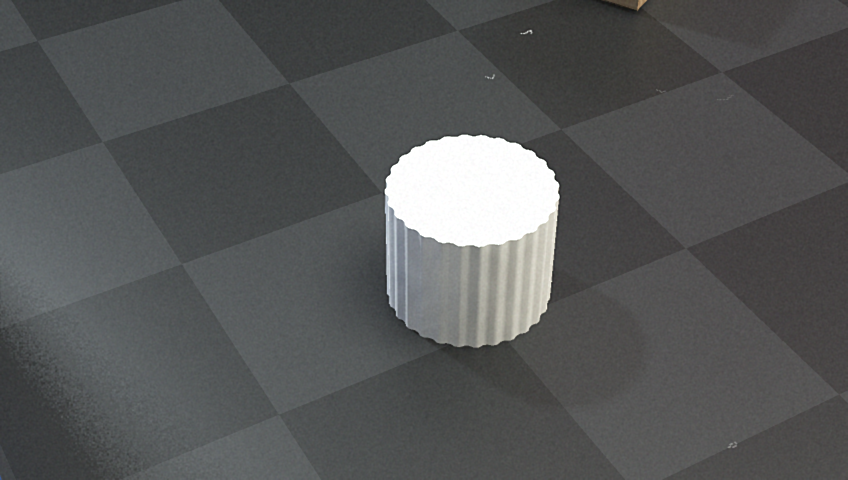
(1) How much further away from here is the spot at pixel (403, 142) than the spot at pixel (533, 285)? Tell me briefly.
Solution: Something like 5.2 centimeters.
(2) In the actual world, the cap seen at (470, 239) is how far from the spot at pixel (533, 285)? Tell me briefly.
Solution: Roughly 2.1 centimeters in a straight line.
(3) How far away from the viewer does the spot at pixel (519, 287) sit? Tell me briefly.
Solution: Roughly 27.4 centimeters.
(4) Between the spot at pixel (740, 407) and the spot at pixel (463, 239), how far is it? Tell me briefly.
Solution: Around 6.2 centimeters, point to point.
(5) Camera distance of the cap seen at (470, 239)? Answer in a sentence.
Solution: I'd estimate 26.4 centimeters.
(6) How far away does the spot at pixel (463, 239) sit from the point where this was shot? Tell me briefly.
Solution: Depth: 26.4 centimeters.
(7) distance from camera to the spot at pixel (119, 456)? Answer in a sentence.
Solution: That's 26.0 centimeters.
